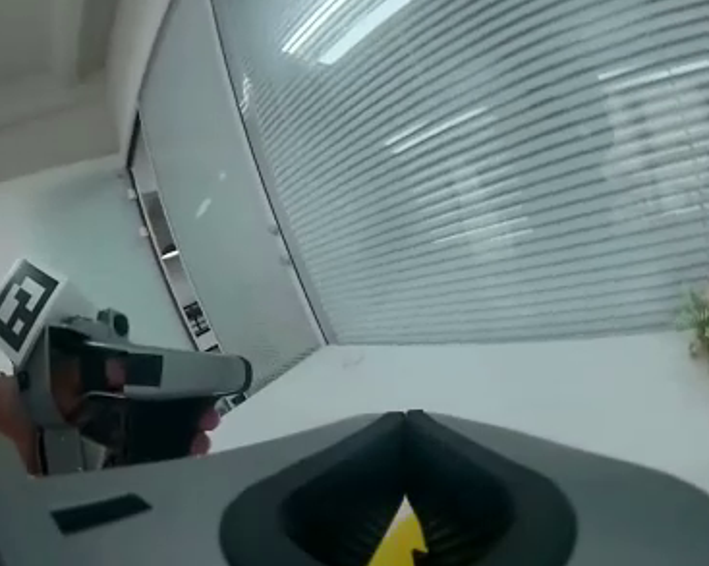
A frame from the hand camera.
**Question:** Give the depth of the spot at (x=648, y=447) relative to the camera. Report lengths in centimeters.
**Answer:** 18.5 centimeters.

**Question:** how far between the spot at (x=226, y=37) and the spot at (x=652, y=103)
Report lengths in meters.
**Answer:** 1.098 meters.

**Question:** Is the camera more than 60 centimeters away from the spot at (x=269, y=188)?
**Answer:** Yes.

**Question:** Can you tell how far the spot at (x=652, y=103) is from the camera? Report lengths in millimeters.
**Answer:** 232 millimeters.

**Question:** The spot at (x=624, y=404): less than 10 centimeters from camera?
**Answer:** No.

